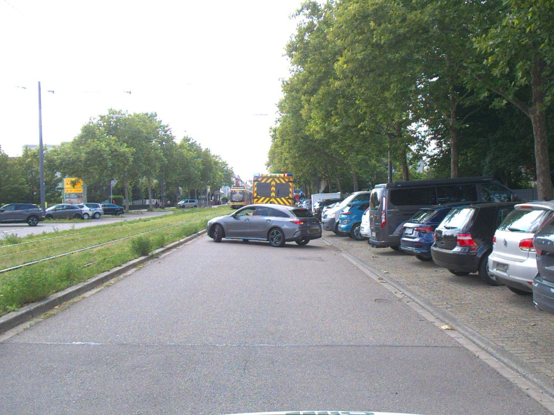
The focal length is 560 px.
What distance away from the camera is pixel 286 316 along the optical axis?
24.8 feet

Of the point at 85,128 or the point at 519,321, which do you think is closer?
the point at 519,321

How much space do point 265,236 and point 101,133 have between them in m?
45.3

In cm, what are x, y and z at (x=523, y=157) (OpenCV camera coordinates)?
(1453, -282, 3240)

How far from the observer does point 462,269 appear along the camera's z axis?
10283 mm

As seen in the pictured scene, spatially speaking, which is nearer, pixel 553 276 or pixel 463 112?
pixel 553 276

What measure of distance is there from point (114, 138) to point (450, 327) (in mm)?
57752

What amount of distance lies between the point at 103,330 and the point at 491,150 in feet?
79.6

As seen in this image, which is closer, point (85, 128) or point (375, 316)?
point (375, 316)

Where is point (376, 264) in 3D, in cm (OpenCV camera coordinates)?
(252, 137, 1403)

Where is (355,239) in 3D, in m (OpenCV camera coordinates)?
(3.22, 1.24, 22.67)

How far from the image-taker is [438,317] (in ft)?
25.0

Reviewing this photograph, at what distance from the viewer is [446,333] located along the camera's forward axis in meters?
6.71

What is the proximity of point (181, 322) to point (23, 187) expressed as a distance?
53.9m

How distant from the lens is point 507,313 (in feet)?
24.9

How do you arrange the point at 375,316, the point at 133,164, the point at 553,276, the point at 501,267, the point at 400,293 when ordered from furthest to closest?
the point at 133,164 → the point at 400,293 → the point at 501,267 → the point at 375,316 → the point at 553,276

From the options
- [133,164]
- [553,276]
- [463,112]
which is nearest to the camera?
[553,276]

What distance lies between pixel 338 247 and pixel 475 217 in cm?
949

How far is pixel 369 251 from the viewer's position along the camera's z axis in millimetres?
17451

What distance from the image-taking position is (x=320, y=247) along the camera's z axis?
63.1ft

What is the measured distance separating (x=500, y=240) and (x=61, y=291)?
22.5 ft

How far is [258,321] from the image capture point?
746 centimetres

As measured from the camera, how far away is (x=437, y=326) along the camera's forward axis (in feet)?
23.4
